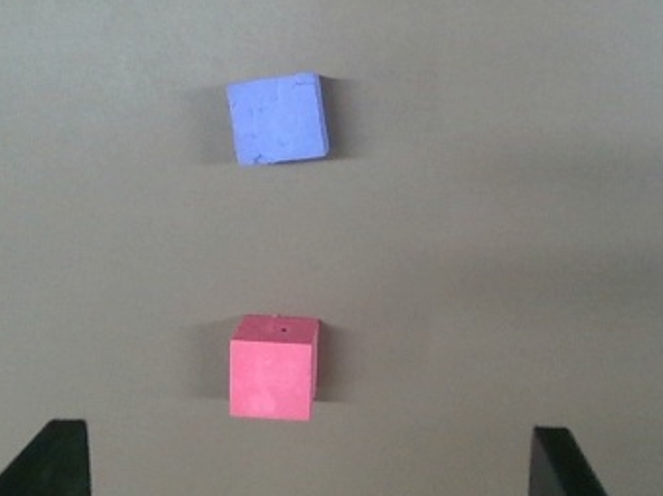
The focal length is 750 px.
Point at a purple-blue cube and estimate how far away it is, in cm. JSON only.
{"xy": [277, 110], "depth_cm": 52.0}
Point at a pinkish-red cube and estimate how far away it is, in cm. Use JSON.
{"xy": [271, 346], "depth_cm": 54.4}
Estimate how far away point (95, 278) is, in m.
0.600
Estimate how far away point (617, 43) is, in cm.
56.7
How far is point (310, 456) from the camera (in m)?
0.616
